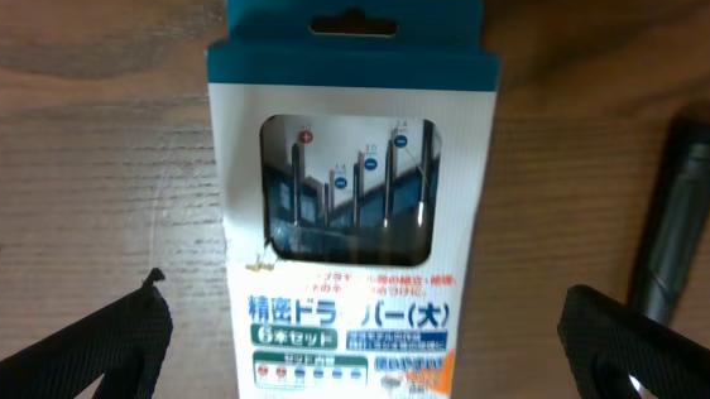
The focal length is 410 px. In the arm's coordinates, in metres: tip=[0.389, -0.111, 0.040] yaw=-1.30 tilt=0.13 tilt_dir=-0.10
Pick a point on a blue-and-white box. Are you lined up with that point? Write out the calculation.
Blue-and-white box: pixel (354, 197)
Going straight down, the gripper lands at: (356, 253)
Gap right in the image ≈ -0.001 m
Gap up in the image ≈ 0.017 m
Image right, in the arm's axes = (cos(yaw), sin(yaw)) = (cos(-1.30), sin(-1.30)) = (0.267, -0.964)
Image up, in the arm's axes = (-sin(yaw), cos(yaw)) = (0.964, 0.267)
Move = gap right × image right + gap up × image up = -0.001 × (0.267, -0.964) + 0.017 × (0.964, 0.267) = (0.016, 0.006) m
Target = tip + move = (0.389, -0.111) + (0.016, 0.006) = (0.405, -0.105) m
Length of the move = √(0.016² + 0.006²) = 0.017 m
Lined up (within 0.02 m)? 0.017 < 0.02, so yes
